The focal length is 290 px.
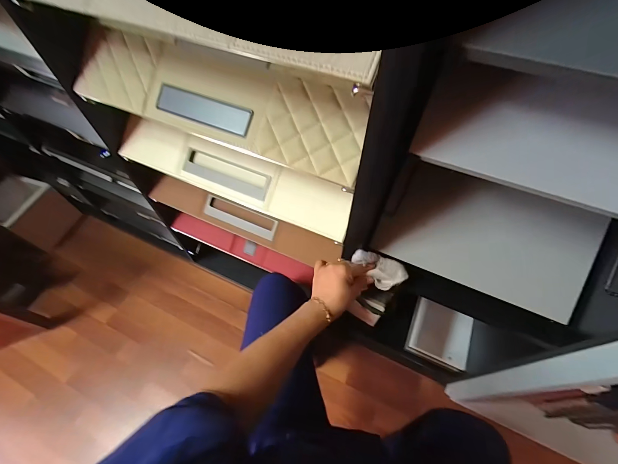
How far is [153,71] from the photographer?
482 mm

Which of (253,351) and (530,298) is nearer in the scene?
(253,351)

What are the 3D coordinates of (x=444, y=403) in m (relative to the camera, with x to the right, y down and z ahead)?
(0.412, 0.519, 0.879)

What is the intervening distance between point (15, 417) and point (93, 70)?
1.143m

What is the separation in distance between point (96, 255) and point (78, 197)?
0.792ft

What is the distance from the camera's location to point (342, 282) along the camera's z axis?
469mm

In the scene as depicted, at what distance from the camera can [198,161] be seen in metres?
0.612

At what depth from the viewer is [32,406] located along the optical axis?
95.2 cm

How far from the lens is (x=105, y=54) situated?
1.649 ft

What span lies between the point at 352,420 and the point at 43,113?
126.3cm

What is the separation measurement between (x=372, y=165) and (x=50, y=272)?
1349 millimetres

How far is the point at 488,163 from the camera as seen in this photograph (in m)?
0.391

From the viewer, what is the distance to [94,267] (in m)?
1.194

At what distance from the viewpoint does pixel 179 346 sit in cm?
97.7

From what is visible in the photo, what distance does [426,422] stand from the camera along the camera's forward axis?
0.598 meters

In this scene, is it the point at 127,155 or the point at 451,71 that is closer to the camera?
the point at 451,71

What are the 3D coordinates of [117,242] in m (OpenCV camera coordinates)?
(-0.830, 0.046, 1.251)

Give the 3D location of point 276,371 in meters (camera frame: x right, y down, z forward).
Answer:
(-0.042, 0.179, 0.371)

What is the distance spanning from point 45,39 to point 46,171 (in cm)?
81.1

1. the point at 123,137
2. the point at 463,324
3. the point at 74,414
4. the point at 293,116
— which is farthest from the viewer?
the point at 74,414

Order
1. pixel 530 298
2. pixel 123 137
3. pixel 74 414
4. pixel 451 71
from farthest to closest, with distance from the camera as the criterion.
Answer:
pixel 74 414 → pixel 123 137 → pixel 530 298 → pixel 451 71

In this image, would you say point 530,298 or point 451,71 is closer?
point 451,71

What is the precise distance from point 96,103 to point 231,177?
0.920ft
